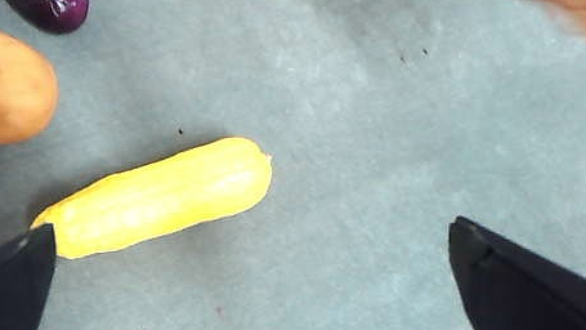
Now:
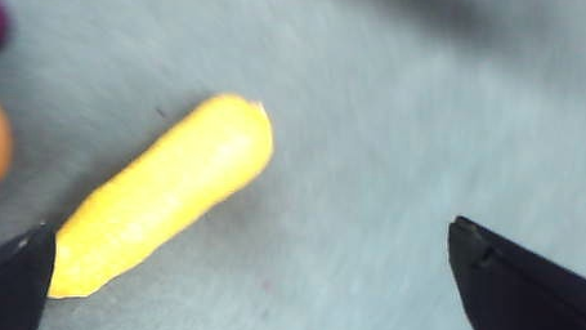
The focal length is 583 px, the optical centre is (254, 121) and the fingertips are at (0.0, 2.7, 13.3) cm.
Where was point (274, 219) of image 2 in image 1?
[245, 256]
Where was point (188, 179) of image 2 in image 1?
[191, 192]
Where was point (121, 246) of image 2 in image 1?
[118, 226]
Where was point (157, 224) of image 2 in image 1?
[153, 220]
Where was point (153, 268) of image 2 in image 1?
[130, 259]
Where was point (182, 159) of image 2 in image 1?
[192, 174]
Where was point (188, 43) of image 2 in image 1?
[223, 84]
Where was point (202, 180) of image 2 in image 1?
[202, 197]
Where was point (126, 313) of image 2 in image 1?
[94, 289]
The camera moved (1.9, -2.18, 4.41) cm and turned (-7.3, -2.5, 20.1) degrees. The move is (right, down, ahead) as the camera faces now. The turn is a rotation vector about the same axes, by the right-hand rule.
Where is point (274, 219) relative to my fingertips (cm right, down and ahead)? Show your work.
Same point in image 1: (245, 256)
Lens distortion: small
With the camera's turn undone = (245, 256) rotated by (7.3, 2.5, -20.1) degrees = (303, 172)
Shift in y = 172 - 219 = -47 px
Pixels from centre = 172 - 121 = 51 px
Depth = (focal length * move down - pixels from centre * move ahead) / shift = (583 * (-2.18) - 51 * 4.41) / (-47) = (-1270.94 - 224.91) / (-47) = -1495.85 / (-47) = 31.8 cm
Right of the camera = (x - centre x) * depth / focal length = (274 - 254) * 31.8 / 583 = 1.1 cm
Down from the camera = (y - centre y) * depth / focal length = (219 - 121) * 31.8 / 583 = 5.3 cm
From the fingertips = (right, down, depth) - fingertips = (1.1, 5.3, 31.8) - (0.0, 2.7, 13.3) = (1.1, 2.6, 18.5) cm
Would closing now pinch that exact spot? no
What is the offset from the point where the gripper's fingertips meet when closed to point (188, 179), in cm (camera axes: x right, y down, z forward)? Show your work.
Same point in image 1: (191, 192)
Lens distortion: small
With the camera's turn undone = (191, 192) rotated by (7.3, 2.5, -20.1) degrees = (232, 131)
Shift in y = 131 - 179 = -48 px
Pixels from centre = 131 - 121 = 10 px
Depth = (focal length * move down - pixels from centre * move ahead) / shift = (583 * (-2.18) - 10 * 4.41) / (-48) = (-1270.94 - 44.1) / (-48) = -1315.04 / (-48) = 27.4 cm
Right of the camera = (x - centre x) * depth / focal length = (188 - 254) * 27.4 / 583 = -3.1 cm
Down from the camera = (y - centre y) * depth / focal length = (179 - 121) * 27.4 / 583 = 2.7 cm
From the fingertips = (right, down, depth) - fingertips = (-3.1, 2.7, 27.4) - (0.0, 2.7, 13.3) = (-3.1, 0.0, 14.1) cm
Would closing now pinch that exact spot? no
